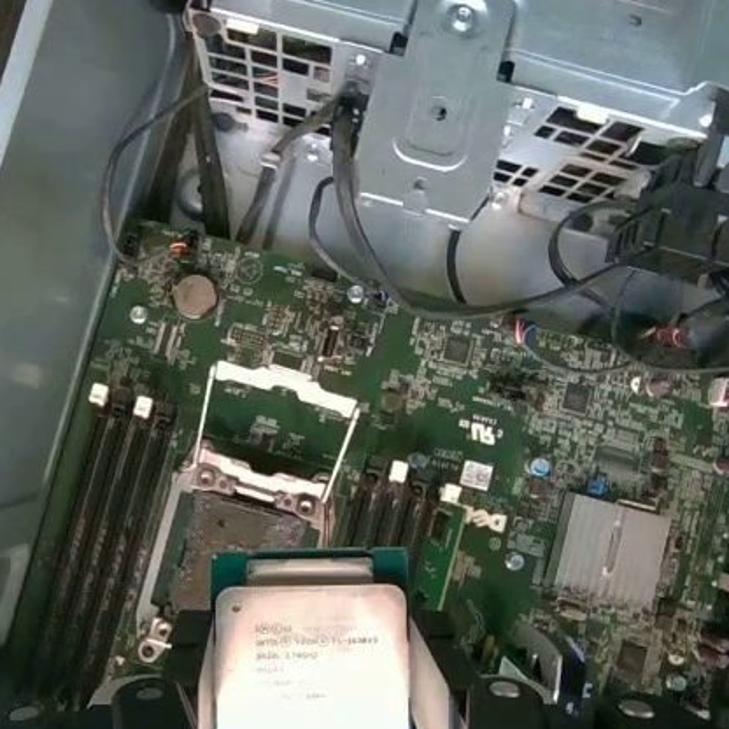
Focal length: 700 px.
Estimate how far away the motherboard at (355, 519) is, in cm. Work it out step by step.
Actual span ≈ 30.1 cm
Opposite edges: (64, 451), (714, 603)
Span in the image = √((714 - 64)² + (603 - 451)²) = 668 px
Depth = focal length × actual span / span in the image = 700 × 30.1 / 668 = 31.5 cm
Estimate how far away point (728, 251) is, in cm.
24.5
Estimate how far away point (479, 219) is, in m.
0.335
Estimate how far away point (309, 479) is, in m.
0.309
